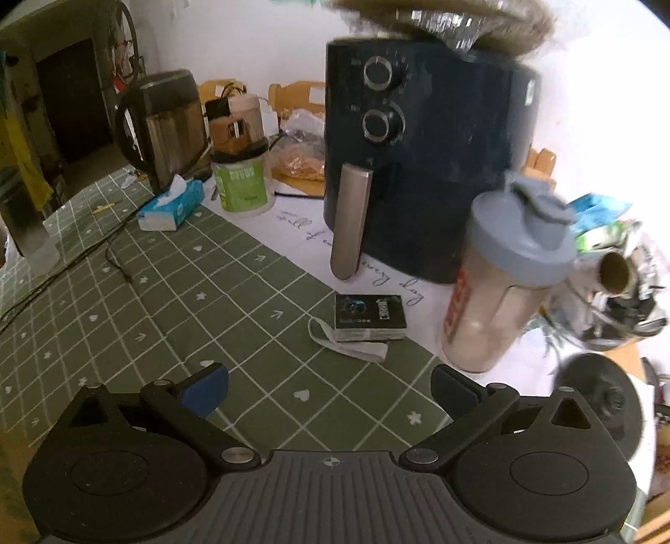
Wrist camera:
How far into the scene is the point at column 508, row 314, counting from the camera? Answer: Looks like 20.8 centimetres.
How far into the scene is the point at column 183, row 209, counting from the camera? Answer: Looks like 47.5 centimetres.
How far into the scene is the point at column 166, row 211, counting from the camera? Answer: Looks like 44.9 centimetres.
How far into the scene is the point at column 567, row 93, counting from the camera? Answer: Looks like 32.8 centimetres.
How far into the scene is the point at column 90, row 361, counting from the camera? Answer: Looks like 28.9 centimetres.
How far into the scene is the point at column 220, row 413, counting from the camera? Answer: Looks like 25.9 centimetres.
